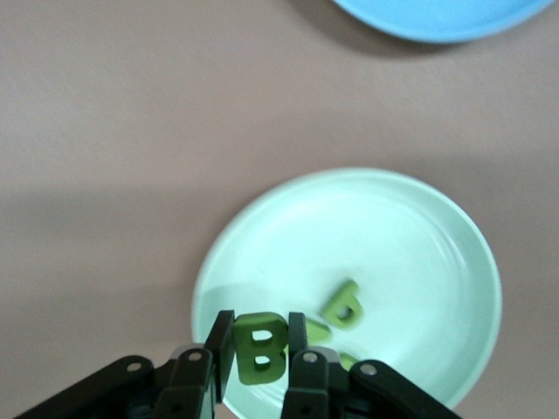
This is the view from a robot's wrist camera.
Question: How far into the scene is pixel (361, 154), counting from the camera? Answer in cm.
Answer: 22 centimeters

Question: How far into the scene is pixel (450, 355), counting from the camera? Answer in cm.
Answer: 24 centimeters

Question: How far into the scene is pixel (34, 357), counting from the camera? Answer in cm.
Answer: 24 centimeters

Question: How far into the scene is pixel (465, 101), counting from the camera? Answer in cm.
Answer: 22 centimeters

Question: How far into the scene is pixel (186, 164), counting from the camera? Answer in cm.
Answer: 22 centimeters

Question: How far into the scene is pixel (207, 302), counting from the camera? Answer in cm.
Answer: 21 centimeters

